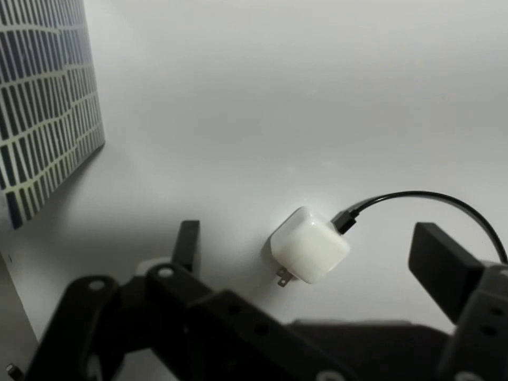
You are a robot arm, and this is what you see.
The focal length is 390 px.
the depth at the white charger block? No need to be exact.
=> 0.29 m.
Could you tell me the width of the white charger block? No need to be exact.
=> 0.05 m.
